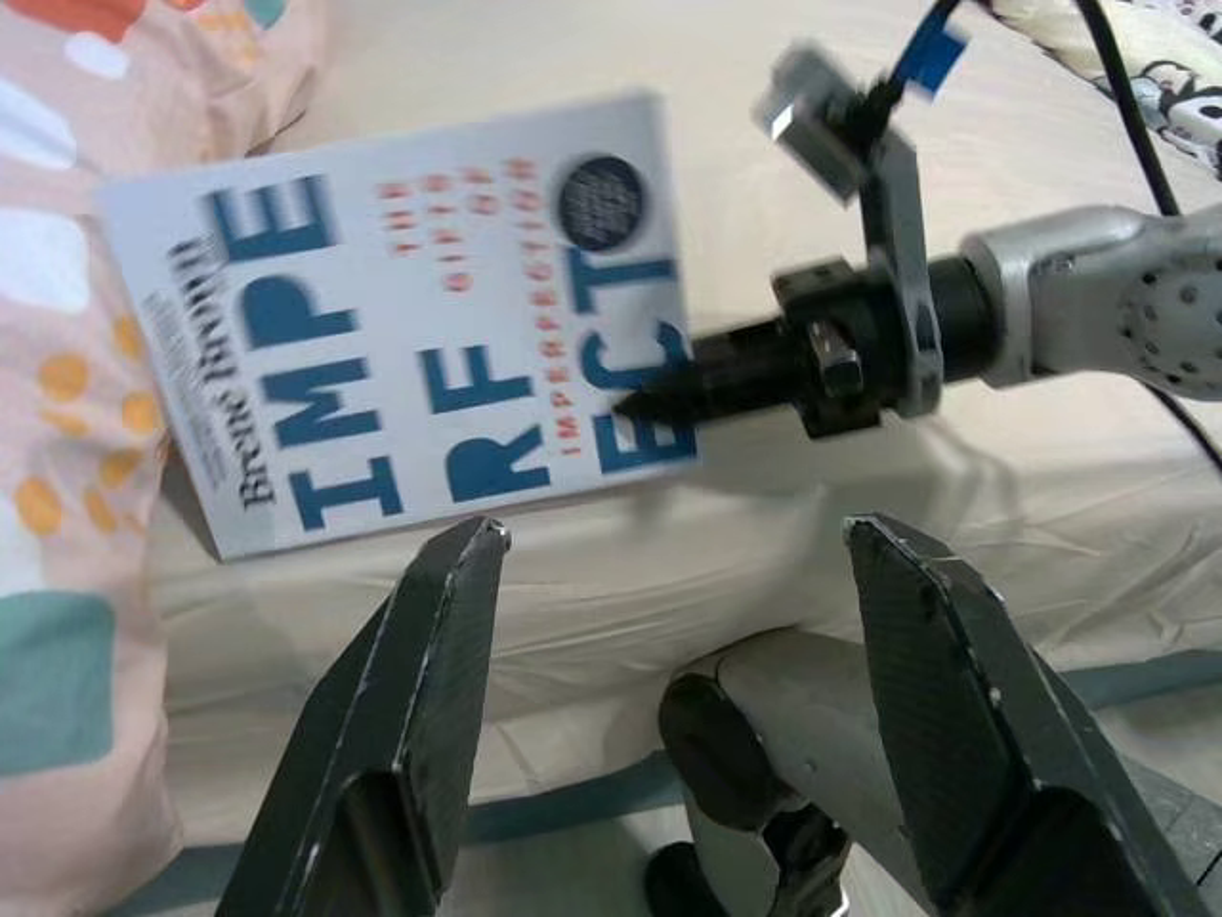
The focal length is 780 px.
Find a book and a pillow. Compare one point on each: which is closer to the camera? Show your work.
Book: pixel (401, 329), depth: about 28.4 cm
Pillow: pixel (117, 86), depth: about 31.4 cm
Comparison: 28.4 < 31.4
Closer: book
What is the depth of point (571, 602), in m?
0.324
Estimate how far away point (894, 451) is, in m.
0.338
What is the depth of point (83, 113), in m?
0.292
